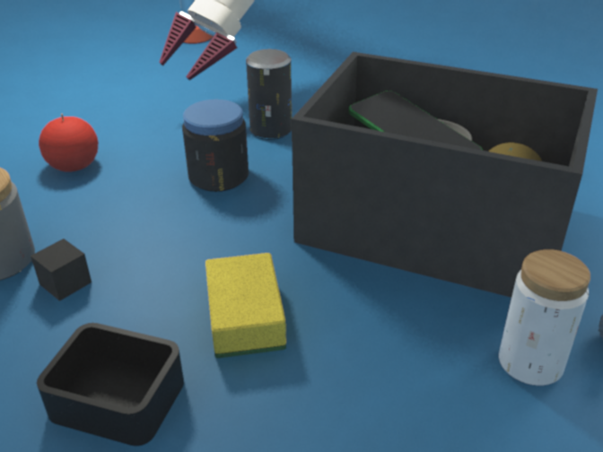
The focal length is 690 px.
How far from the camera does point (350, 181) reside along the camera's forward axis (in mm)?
765

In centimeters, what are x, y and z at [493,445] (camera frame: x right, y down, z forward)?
(17.0, 19.4, 61.3)

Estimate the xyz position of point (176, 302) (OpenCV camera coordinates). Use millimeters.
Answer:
(-139, 85, 765)

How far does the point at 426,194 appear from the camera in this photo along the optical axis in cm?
73.5

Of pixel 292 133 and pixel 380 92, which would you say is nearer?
pixel 292 133

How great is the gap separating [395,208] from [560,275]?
0.683 feet

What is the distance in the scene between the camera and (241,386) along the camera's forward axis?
0.668 m

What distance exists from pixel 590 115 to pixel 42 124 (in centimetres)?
81.1

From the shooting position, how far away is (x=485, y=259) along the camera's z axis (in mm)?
753

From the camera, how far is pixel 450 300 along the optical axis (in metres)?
0.764

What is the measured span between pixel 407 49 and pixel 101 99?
58.2 centimetres

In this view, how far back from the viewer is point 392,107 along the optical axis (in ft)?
2.768

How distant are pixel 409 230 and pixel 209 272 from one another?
226 mm

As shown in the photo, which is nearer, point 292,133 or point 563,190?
point 563,190

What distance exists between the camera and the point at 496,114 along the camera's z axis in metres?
0.858

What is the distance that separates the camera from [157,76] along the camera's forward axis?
124.6cm

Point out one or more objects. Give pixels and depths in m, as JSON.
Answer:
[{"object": "tray", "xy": [114, 380], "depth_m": 0.671}, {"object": "jar", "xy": [215, 144], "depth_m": 0.892}, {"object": "can", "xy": [269, 93], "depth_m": 1.006}, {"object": "block", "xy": [61, 269], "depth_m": 0.752}]

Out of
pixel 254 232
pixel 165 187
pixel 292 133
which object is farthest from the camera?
pixel 165 187
